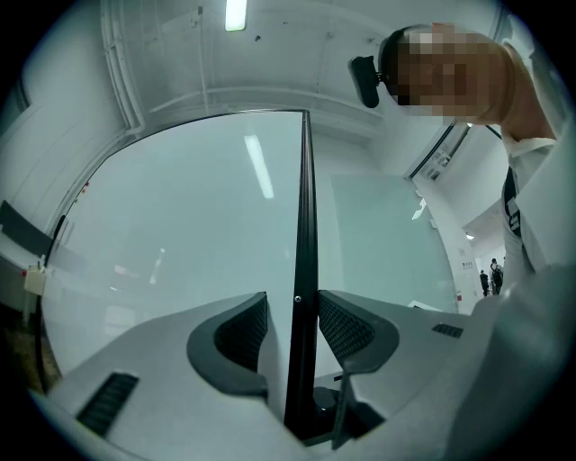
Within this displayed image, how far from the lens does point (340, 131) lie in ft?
4.486

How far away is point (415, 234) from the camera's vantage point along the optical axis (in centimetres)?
81.4

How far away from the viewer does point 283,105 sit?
120.1cm

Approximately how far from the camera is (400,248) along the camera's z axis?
781 millimetres

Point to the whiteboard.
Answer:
(180,243)

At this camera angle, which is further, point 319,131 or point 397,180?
point 319,131

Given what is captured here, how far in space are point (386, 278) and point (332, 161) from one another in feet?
3.748

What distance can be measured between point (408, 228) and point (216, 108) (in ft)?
7.850

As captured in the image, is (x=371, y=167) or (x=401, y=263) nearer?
(x=401, y=263)

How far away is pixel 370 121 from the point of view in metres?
1.190

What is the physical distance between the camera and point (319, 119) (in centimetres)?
128.5

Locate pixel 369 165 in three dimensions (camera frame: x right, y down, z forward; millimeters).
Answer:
(880, -675, 1288)

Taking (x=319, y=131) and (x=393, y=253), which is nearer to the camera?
(x=393, y=253)

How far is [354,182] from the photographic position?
109.4 centimetres

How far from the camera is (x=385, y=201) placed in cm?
97.0

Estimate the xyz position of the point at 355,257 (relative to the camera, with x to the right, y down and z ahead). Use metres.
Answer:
(0.424, 0.193, 0.800)

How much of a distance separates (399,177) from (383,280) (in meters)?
1.036

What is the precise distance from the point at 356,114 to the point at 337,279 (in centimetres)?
169.6
